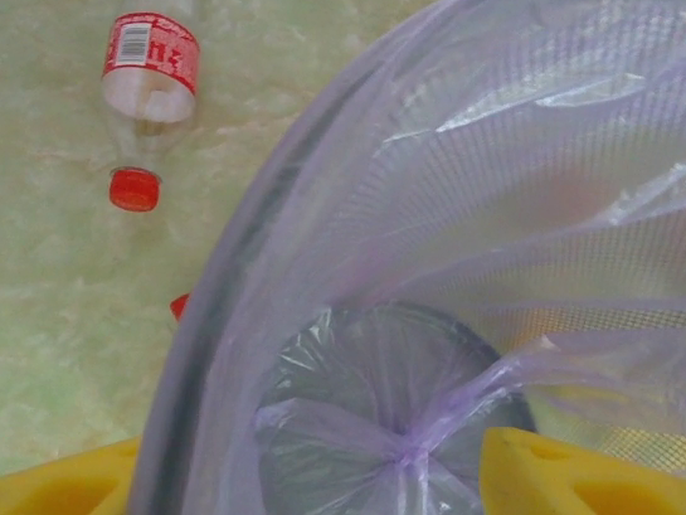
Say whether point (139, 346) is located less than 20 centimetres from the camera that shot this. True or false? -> false
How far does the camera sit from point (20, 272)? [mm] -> About 319 millimetres from the camera.
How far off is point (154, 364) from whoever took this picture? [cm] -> Somewhere near 32.2 centimetres.
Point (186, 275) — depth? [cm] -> Point (186, 275) sits about 34.6 centimetres away.
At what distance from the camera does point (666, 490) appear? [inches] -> Around 2.7 inches.
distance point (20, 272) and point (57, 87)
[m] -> I get 0.145 metres.
